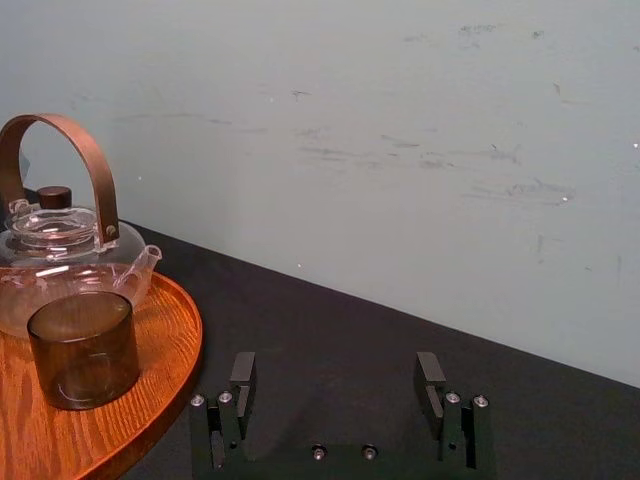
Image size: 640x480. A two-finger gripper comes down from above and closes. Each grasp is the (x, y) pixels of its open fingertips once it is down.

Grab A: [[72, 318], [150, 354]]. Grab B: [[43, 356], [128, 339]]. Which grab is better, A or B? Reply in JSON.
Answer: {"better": "A", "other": "too_narrow"}

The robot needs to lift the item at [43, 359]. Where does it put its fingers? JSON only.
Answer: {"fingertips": [[13, 363], [150, 333]]}

